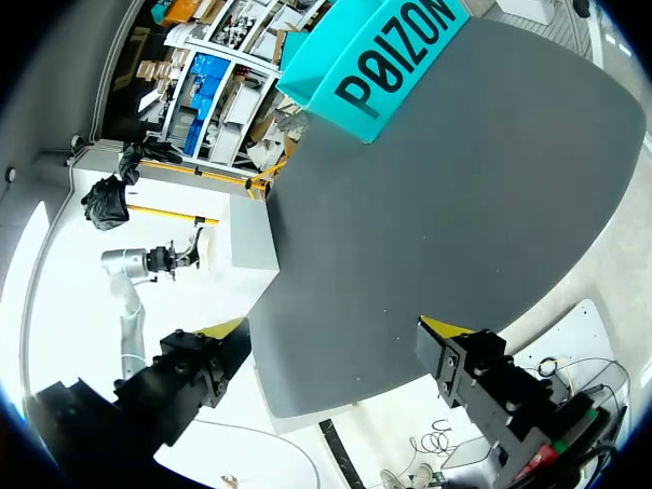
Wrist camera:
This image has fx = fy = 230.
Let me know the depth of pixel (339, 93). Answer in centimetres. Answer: I'd estimate 31.0 centimetres.
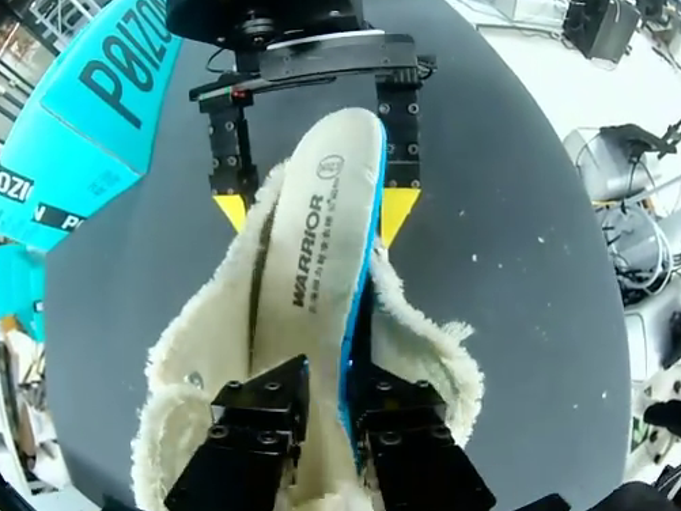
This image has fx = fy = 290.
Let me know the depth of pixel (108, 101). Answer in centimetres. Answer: I'd estimate 18.5 centimetres.
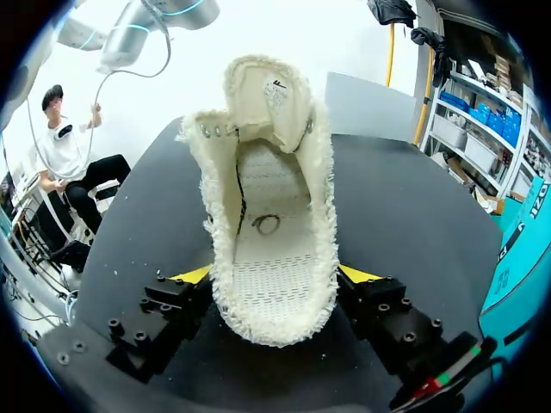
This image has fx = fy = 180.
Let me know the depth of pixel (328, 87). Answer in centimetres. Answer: I'd estimate 29.4 centimetres.
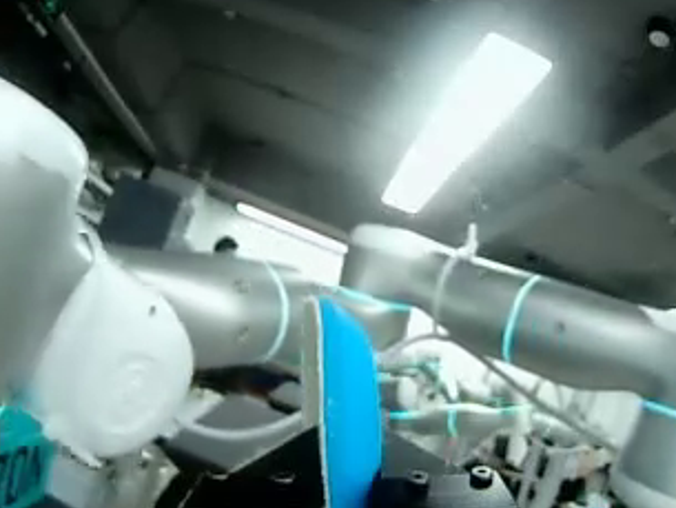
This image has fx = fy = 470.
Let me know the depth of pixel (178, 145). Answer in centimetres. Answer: I'd estimate 428.2 centimetres.
